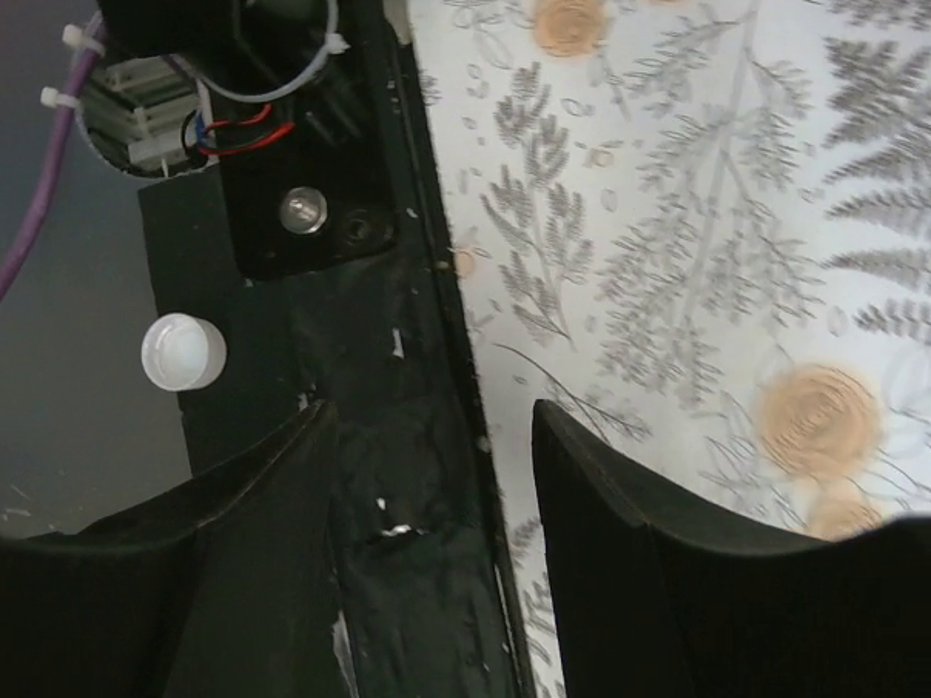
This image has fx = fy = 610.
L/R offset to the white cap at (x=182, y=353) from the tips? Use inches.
Left by 4.0 inches

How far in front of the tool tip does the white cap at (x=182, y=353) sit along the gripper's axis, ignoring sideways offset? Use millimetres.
70 millimetres

